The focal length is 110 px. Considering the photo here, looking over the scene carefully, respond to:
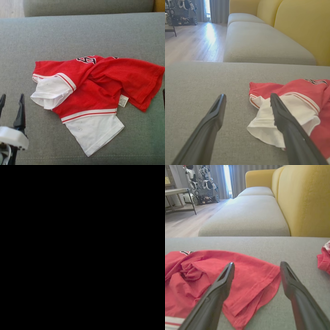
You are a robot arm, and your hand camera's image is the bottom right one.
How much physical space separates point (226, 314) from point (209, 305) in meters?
0.16

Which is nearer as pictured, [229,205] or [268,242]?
[268,242]

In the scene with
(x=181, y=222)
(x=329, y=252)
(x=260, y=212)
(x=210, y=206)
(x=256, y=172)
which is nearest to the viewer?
(x=329, y=252)

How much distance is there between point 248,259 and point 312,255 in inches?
7.87

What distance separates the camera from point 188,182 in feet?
10.85

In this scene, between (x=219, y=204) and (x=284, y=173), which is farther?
(x=219, y=204)

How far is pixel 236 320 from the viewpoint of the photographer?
7.15 inches

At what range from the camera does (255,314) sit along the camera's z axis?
0.20 m

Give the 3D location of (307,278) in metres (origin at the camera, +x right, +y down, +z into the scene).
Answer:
(0.137, 0.072, 0.245)

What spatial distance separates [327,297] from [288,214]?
63.9 cm

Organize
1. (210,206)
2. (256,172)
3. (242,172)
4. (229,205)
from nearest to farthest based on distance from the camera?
(229,205), (256,172), (210,206), (242,172)

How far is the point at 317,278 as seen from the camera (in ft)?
0.80

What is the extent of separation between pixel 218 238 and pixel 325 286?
412 mm

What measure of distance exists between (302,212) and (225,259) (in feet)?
1.51

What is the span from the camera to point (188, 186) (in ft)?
11.47

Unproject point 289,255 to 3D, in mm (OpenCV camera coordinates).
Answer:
(123, 24, 324)

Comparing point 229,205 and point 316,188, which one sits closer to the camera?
point 316,188

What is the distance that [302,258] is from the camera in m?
0.31

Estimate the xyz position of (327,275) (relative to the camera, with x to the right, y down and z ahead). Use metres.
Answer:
(0.190, 0.066, 0.248)

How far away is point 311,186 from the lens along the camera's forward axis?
18.52 inches

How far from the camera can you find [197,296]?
214 millimetres

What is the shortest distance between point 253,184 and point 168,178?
1.97 metres

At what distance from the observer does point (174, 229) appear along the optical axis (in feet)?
5.64
